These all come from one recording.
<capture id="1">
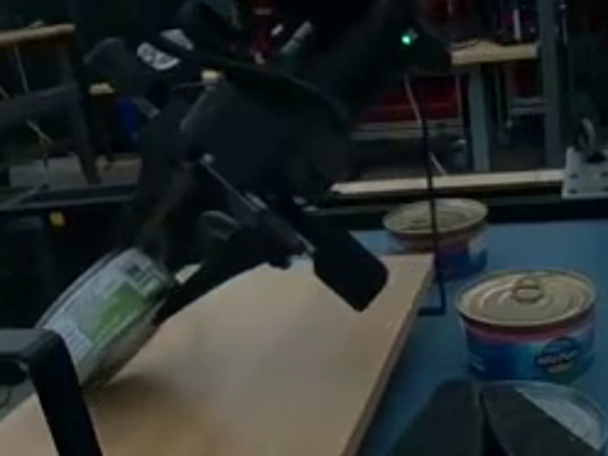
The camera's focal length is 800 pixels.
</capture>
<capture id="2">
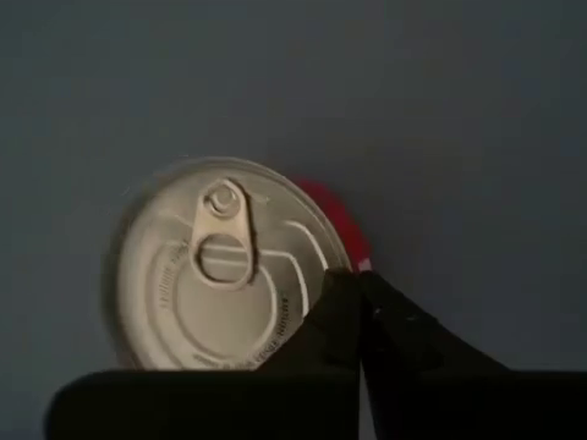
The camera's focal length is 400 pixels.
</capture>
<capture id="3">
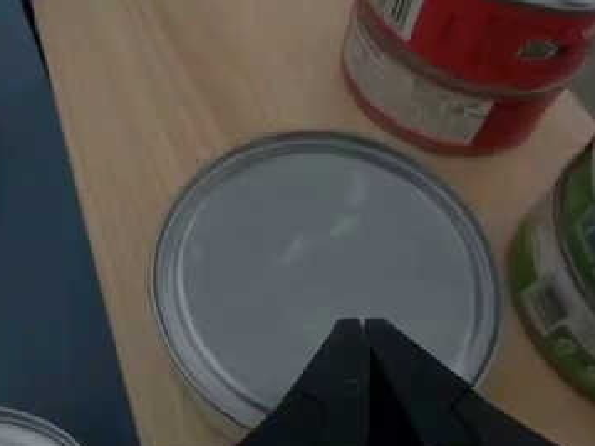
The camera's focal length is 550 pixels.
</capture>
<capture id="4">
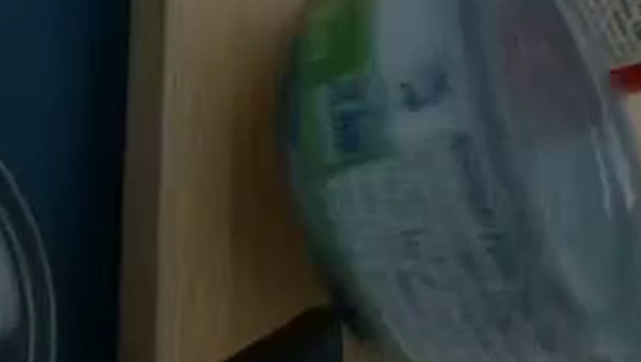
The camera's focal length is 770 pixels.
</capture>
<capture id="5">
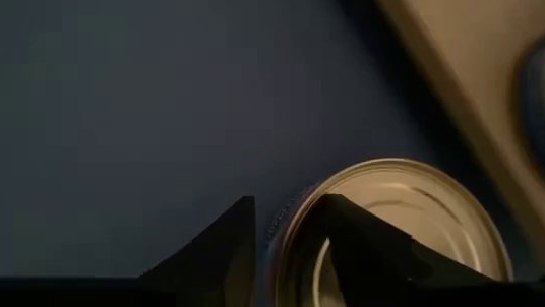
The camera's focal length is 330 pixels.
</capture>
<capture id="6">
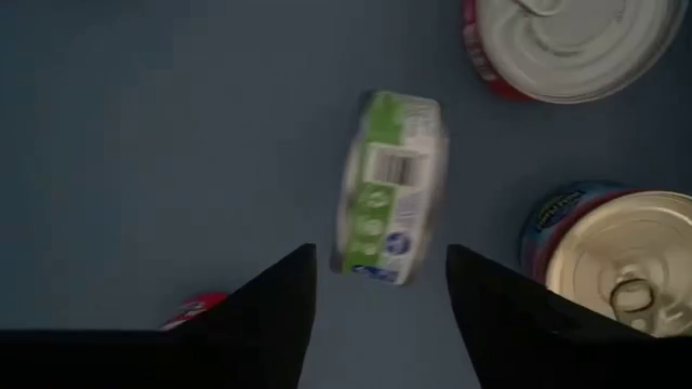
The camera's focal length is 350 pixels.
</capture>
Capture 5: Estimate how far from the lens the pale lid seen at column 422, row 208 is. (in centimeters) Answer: 10.8 cm
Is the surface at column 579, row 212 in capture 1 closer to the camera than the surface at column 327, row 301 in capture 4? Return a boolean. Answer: false
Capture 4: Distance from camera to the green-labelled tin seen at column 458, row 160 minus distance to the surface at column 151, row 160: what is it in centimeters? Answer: -2.2 cm
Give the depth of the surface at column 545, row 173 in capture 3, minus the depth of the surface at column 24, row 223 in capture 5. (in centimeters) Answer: 7.7 cm
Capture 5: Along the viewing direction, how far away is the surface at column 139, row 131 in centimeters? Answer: 13.3 cm
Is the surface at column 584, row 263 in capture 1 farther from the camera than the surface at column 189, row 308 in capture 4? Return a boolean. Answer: true
